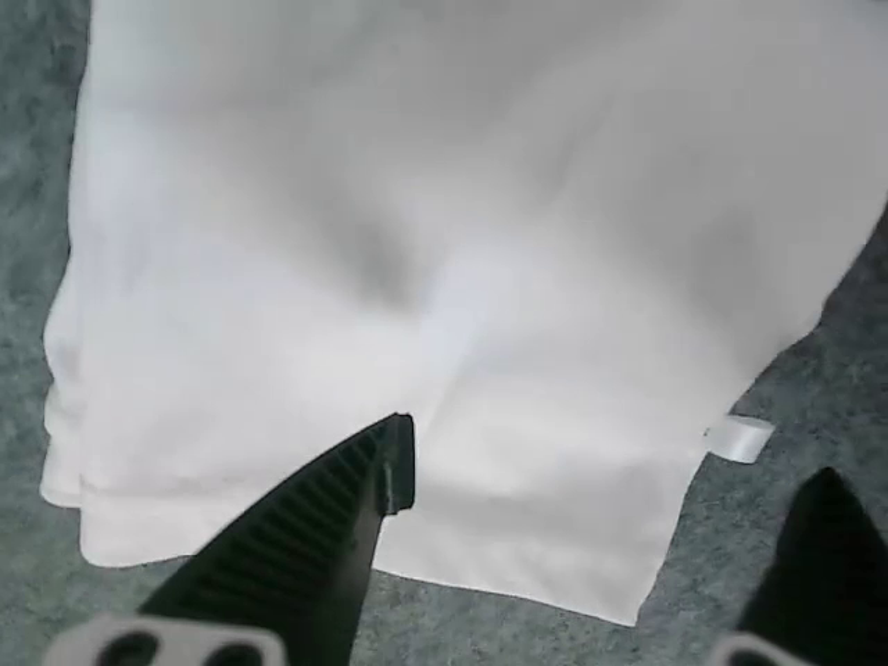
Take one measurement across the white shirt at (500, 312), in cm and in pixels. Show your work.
Actual size: about 19.4 cm
Opposite edges: (50, 312), (820, 312)
Apparent size = 820 - 50 = 770 px
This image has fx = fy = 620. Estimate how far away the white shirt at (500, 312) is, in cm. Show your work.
Depth = focal length * actual size / apparent size = 620 * 19.4 / 770 = 15.6 cm
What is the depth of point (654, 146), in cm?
14.0
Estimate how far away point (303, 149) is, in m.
0.141
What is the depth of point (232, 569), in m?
0.086
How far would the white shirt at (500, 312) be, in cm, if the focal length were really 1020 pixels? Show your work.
Depth = focal length * actual size / apparent size = 1020 * 19.4 / 770 = 25.7 cm
